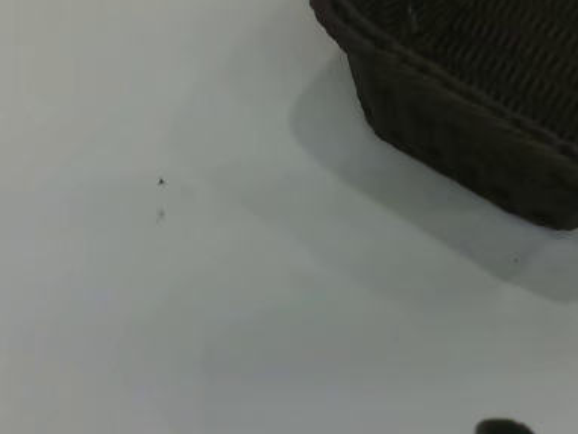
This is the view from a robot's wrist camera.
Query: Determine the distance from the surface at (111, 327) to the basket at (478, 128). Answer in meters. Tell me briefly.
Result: My estimate is 0.206 meters.
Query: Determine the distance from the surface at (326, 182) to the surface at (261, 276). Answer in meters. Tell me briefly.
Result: My estimate is 0.067 meters.
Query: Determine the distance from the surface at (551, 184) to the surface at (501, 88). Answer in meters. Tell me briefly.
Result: My estimate is 0.096 meters.
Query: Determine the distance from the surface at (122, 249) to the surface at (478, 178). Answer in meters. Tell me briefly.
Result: My estimate is 0.189 meters.
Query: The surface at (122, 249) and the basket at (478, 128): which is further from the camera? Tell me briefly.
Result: The surface at (122, 249) is the more distant one.
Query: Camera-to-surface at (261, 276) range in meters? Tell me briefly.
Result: Approximately 0.480 meters.
